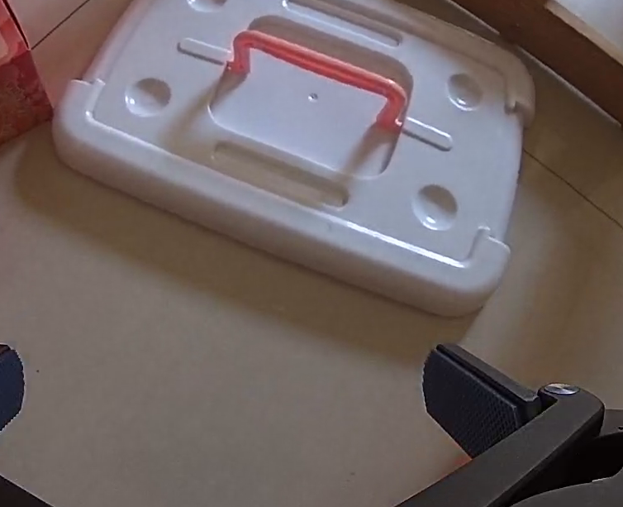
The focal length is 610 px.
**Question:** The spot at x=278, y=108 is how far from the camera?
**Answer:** ~365 mm

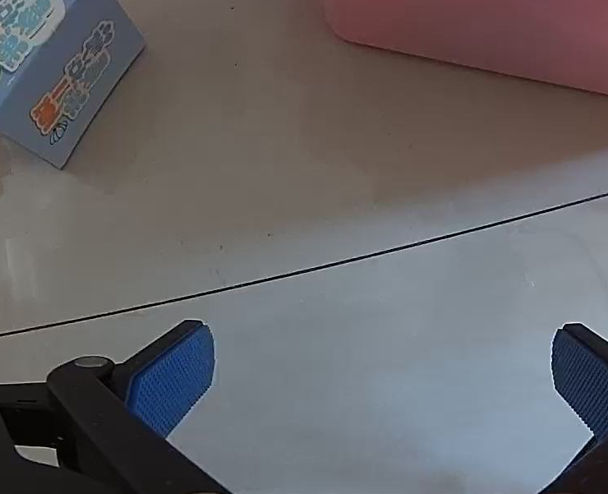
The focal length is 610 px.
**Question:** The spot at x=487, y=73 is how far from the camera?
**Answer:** ~287 mm

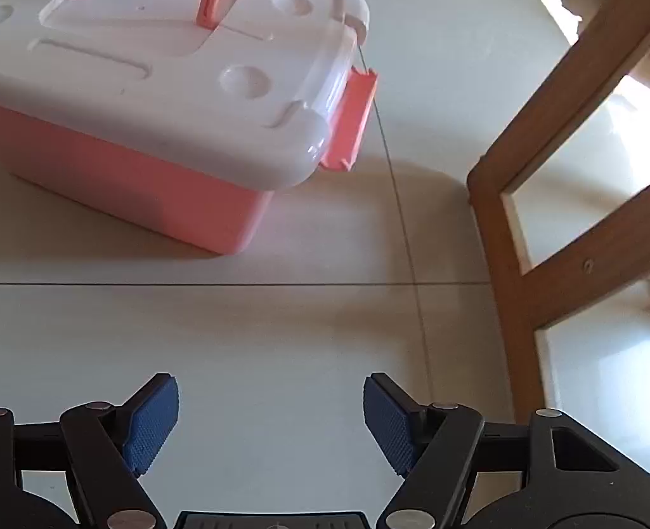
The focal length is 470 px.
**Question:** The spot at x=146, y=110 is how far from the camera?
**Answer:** ~217 mm

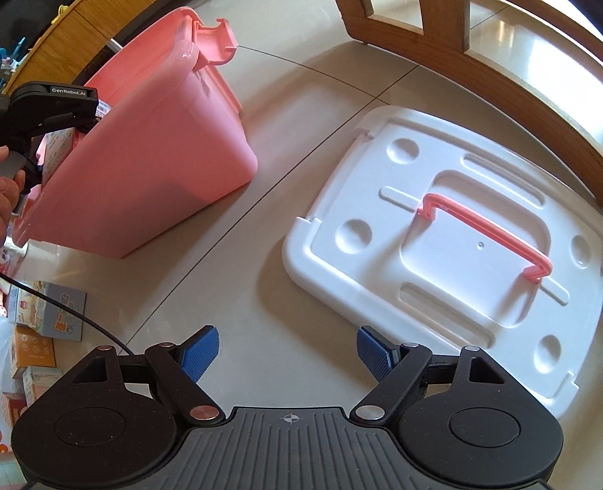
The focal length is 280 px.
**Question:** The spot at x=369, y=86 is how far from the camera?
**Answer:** ~263 mm

